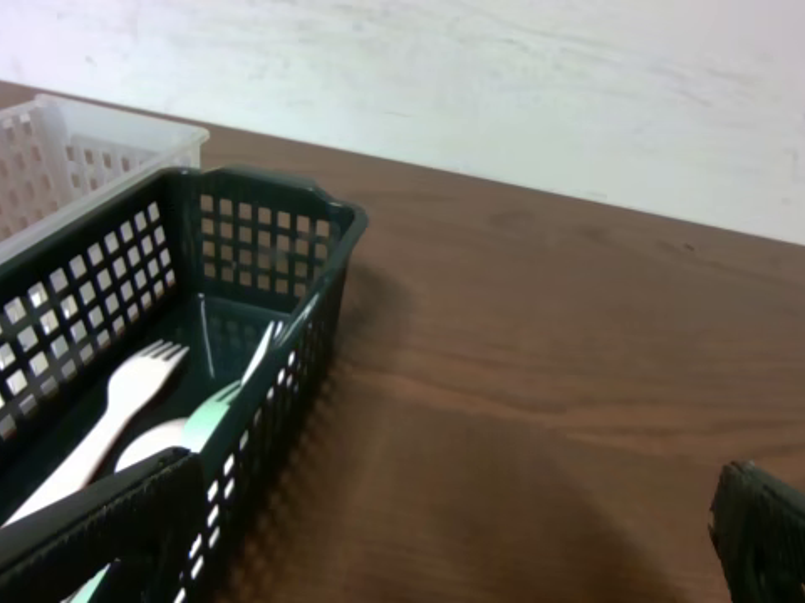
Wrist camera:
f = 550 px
Query: Right or left: which way to slide the gripper toward the fork at column 136, row 379?
A) left
B) right
Result: A
Query: Determine whether the black basket at column 208, row 257 is positioned to the right of the gripper in the frame.
A) No
B) Yes
Result: A
Query: What's the remaining forward stroke to the white basket at column 25, row 166?
A) 271mm
B) 1037mm
C) 138mm
D) 530mm
Result: A
Query: What direction, left or right, puts the gripper in line with the white basket at column 25, row 166?
A) left
B) right
Result: A
Query: fingertips to the black basket at column 208, row 257, forward component along the tool axis only?
A) 832mm
B) 554mm
C) 246mm
D) 369mm
Result: C
Query: how much further does the gripper need to advance to be level with the fork at column 136, row 379
A) 76mm
B) 165mm
Result: B
